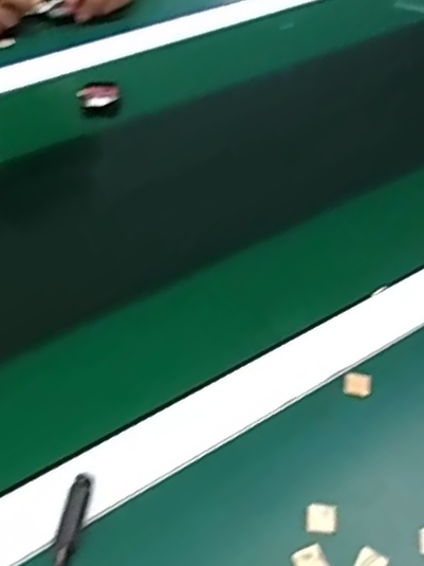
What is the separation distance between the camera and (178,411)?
0.77 m

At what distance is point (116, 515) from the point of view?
1.448 ft

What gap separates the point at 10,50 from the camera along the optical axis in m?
0.79

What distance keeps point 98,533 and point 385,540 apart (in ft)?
0.55

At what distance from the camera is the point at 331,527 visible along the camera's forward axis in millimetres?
440

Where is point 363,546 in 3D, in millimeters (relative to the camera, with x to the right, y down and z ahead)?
(88, 153, 433)

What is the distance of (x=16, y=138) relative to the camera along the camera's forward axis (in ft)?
2.33

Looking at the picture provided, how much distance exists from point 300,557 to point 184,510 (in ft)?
0.24

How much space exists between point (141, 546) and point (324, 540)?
0.11m

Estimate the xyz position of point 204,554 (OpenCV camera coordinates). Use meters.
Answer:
(-0.004, 0.156, 0.433)

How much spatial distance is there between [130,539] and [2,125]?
41.9 centimetres

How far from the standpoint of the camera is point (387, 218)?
3.511 feet

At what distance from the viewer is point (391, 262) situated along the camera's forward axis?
3.490ft

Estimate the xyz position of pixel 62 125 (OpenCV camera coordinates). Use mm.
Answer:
(-148, -157, 725)

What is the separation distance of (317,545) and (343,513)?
0.088ft

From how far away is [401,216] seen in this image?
1.08 metres

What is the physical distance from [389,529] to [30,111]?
1.643 ft

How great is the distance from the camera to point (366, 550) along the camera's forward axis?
43.1 cm
